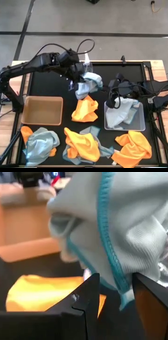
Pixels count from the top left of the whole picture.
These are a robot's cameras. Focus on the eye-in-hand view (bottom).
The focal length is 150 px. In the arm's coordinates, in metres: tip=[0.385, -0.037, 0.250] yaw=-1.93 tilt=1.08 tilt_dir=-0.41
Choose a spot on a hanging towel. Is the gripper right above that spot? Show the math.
Hanging towel: pixel (115, 223)
Going straight down, the gripper lands at: (120, 281)
Error right in the image ≈ -0.006 m
Error up in the image ≈ 0.025 m
Image right, in the arm's axes = (cos(yaw), sin(yaw)) = (cos(-1.93), sin(-1.93)) = (-0.352, -0.936)
Image up, in the arm's axes = (-sin(yaw), cos(yaw)) = (0.936, -0.352)
Move = error right · image right + error up · image up = -0.006 · (-0.352, -0.936) + 0.025 · (0.936, -0.352) = (0.026, -0.003) m
New position = tip + move = (0.385, -0.037) + (0.026, -0.003) = (0.411, -0.040) m
Distance to move = √(0.026² + (-0.003)²) = 0.026 m
Lined up (within 0.02 m)? 0.026 ≥ 0.02, so no
